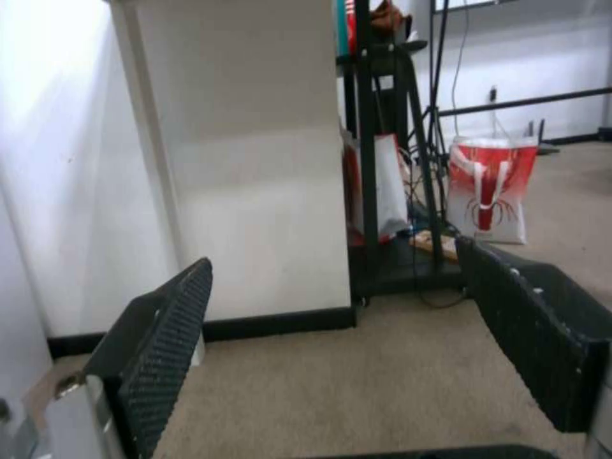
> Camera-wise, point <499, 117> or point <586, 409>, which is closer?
point <586, 409>
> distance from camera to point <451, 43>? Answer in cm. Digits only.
265.8
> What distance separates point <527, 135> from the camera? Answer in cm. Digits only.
279.5
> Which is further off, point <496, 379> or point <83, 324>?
point <83, 324>
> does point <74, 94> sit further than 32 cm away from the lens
yes
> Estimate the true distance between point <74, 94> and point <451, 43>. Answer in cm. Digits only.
280.7
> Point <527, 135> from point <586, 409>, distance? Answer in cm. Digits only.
341.2
